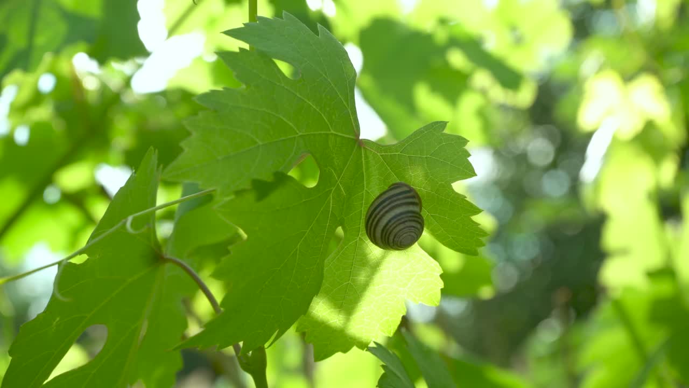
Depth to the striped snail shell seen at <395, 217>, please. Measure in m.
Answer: 0.307 metres
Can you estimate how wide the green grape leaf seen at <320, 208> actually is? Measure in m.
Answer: 0.113 metres
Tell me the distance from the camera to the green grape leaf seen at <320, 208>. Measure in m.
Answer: 0.317 metres
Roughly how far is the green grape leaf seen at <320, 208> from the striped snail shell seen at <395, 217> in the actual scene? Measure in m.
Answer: 0.026 metres
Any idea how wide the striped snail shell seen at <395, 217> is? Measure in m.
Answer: 0.019 metres
